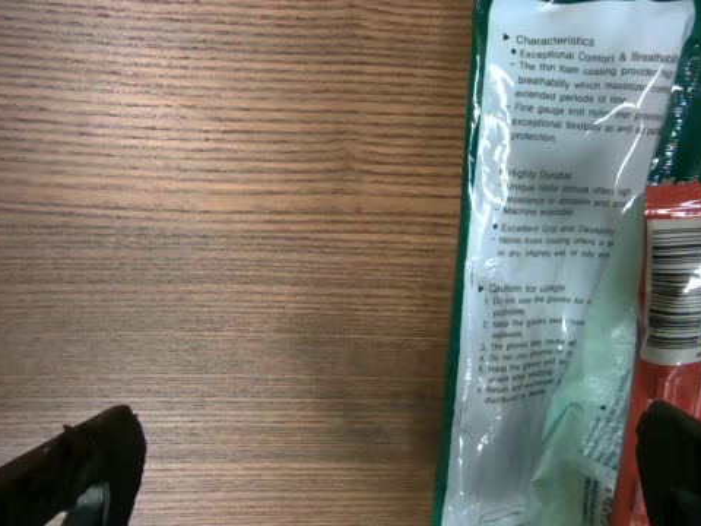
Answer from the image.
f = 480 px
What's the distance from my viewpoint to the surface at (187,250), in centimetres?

I'd estimate 14.8 centimeters.

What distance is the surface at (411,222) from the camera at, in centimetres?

I'd estimate 14.3 centimeters.

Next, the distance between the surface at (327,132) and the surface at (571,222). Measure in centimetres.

That's roughly 7.4 centimeters.

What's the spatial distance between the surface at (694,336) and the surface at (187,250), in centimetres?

About 13.5 centimeters.

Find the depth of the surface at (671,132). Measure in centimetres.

12.0 centimeters or so.

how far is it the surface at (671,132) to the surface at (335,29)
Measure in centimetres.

Approximately 9.5 centimeters.

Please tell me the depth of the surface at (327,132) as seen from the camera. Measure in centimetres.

Maybe 13.7 centimeters.

